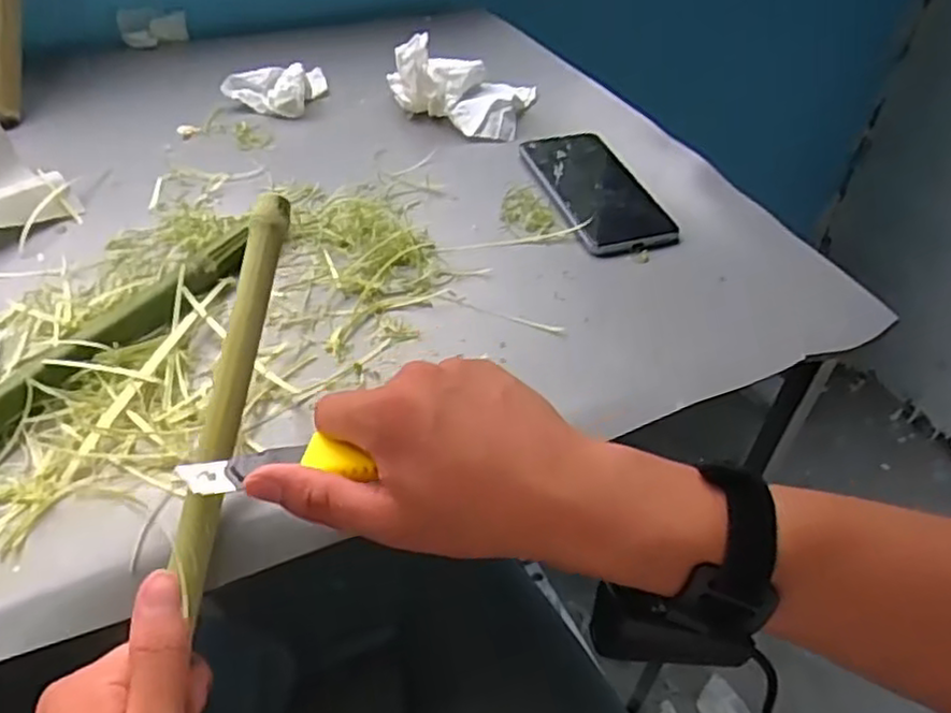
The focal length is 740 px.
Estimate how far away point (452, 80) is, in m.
0.65
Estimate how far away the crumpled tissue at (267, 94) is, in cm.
69.9
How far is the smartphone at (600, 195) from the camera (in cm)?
59.9
